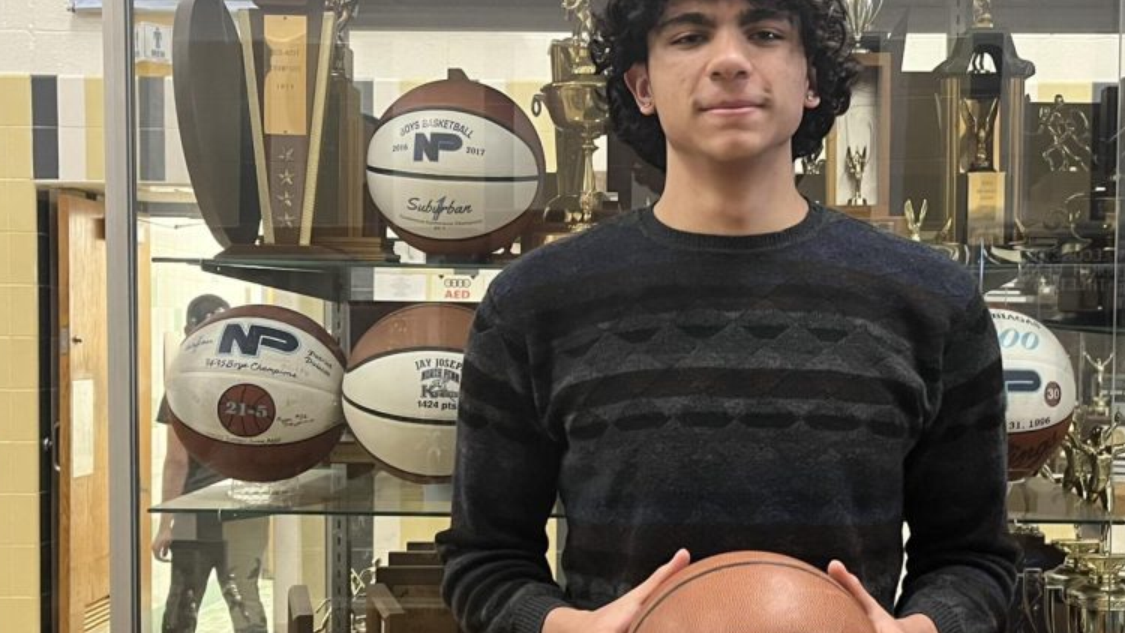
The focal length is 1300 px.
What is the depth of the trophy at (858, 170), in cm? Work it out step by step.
Edges: (862, 126), (863, 206)
Real size ≈ 12.2 cm
Apparent size = √((863 − 862)² + (206 − 126)²) = 80 px
Distance = focal length × real size ÷ apparent size = 1300 × 12.2 ÷ 80 = 198.2 cm
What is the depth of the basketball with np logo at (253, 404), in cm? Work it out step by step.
Edges: (164, 393), (341, 393)
Real size ≈ 25.3 cm
Apparent size = 341 − 164 = 177 px
Distance = focal length × real size ÷ apparent size = 1300 × 25.3 ÷ 177 = 185.8 cm
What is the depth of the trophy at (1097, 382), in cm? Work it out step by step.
Edges: (1097, 355), (1097, 418)
Real size ≈ 9.0 cm
Apparent size = 418 − 355 = 63 px
Distance = focal length × real size ÷ apparent size = 1300 × 9.0 ÷ 63 = 185.7 cm
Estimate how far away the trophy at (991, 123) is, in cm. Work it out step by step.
Edges: (983, 27), (983, 245)
Real size ≈ 33.3 cm
Apparent size = 245 − 27 = 218 px
Distance = focal length × real size ÷ apparent size = 1300 × 33.3 ÷ 218 = 198.6 cm
